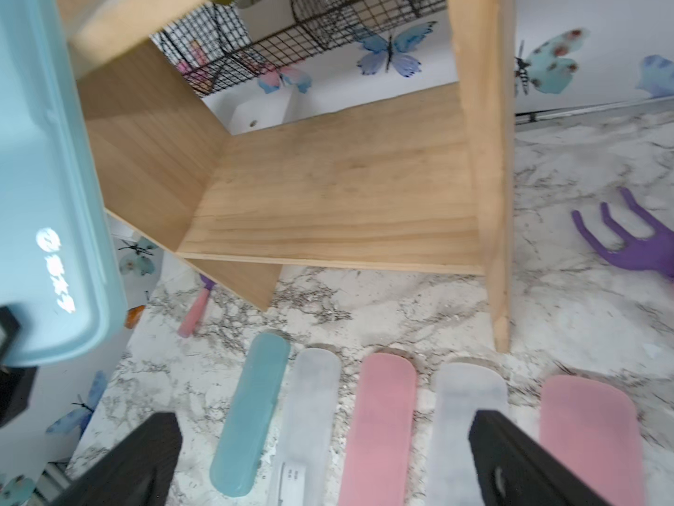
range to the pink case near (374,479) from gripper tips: 358 millimeters
